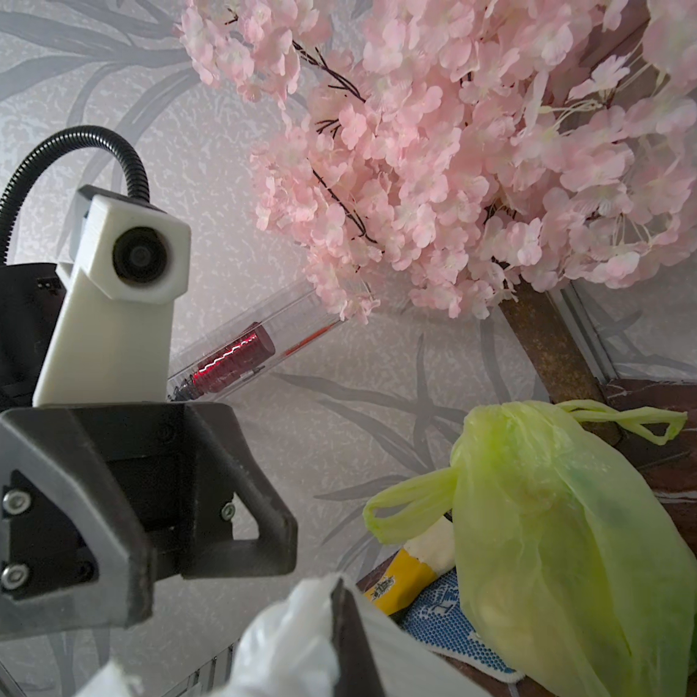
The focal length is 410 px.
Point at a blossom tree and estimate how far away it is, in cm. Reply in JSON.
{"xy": [469, 164], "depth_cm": 39.1}
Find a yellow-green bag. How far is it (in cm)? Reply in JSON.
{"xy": [584, 592], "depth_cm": 29.2}
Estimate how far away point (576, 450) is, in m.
0.304
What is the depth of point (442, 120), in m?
0.378
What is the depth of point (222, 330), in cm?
62.6
